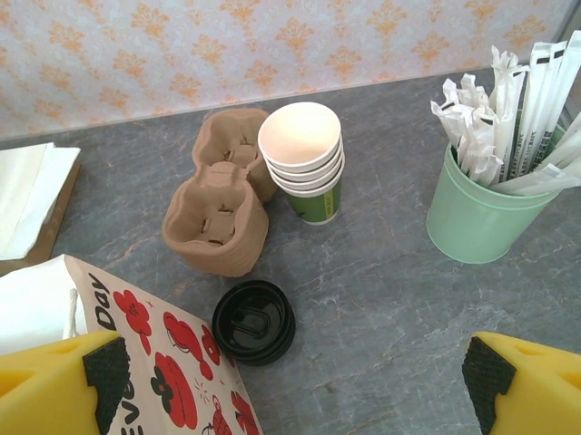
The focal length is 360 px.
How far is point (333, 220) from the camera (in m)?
0.50
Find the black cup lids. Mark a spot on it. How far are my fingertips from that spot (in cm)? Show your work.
Where the fingertips would meet: at (295, 347), depth ~ 9.3 cm
Black cup lids: at (254, 322), depth ~ 41.0 cm
Ahead = object depth - fingertip depth = 41.0 - 9.3 = 31.7 cm
Right of the fingertips ~ -4.6 cm
Down from the fingertips ~ 9.0 cm
Straight-line distance = sqrt(ahead**2 + right**2 + down**2) = sqrt(31.7**2 + (-4.6)**2 + 9.0**2) = 33.3 cm
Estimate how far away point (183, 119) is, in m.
0.65
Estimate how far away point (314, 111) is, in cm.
38.8
